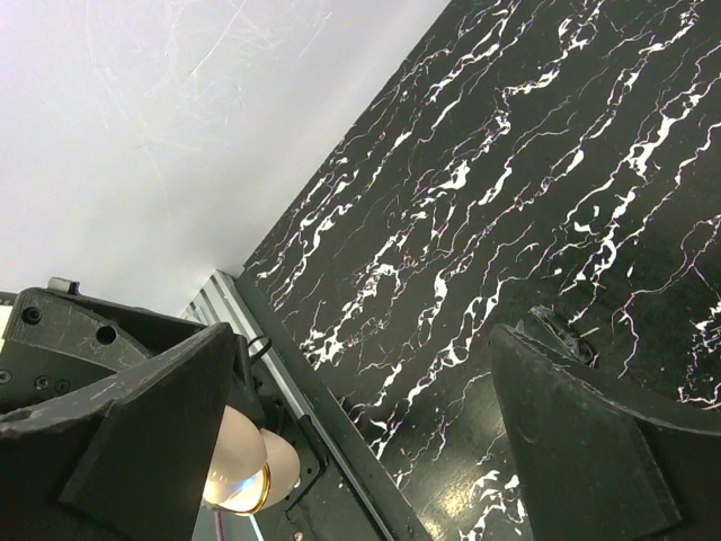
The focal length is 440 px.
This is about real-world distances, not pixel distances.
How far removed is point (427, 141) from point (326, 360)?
0.31 meters

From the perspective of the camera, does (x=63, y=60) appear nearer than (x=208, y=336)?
No

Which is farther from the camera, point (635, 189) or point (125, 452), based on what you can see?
point (635, 189)

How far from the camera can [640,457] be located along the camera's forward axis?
6.7 cm

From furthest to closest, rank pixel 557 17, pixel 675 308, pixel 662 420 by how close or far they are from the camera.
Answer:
pixel 557 17 > pixel 675 308 > pixel 662 420

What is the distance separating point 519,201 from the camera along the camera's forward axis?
1.530 feet

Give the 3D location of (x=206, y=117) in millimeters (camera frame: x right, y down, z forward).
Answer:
(-220, -219, 609)

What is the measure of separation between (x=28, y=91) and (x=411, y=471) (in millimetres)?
590

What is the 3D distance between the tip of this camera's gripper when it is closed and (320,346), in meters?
0.41

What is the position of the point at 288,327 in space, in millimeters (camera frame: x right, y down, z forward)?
(-102, 70, 597)

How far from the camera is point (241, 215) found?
715 mm

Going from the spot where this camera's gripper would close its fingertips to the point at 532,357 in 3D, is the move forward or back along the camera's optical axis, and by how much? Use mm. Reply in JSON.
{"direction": "back", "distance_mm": 39}

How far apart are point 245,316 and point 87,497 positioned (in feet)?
1.98

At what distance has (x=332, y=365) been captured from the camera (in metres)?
0.53

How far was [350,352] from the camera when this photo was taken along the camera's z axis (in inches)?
20.46

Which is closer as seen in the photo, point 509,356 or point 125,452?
point 125,452

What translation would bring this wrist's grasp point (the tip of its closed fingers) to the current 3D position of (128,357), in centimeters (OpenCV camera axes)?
(-9.7, 1.5, 3.4)

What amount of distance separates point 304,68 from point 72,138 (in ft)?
1.06

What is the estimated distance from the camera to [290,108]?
0.66 meters

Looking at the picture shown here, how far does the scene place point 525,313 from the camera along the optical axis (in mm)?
415

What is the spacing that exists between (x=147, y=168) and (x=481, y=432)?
1.771 feet

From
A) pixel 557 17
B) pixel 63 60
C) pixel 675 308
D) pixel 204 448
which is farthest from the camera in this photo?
pixel 557 17

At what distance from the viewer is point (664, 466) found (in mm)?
62

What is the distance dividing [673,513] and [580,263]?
0.38 m

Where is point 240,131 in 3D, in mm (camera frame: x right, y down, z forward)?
(-182, -211, 643)

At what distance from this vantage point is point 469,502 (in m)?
0.38

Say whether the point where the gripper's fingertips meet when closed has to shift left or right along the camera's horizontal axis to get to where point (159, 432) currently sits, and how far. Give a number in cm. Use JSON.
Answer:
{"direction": "left", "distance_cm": 4.3}
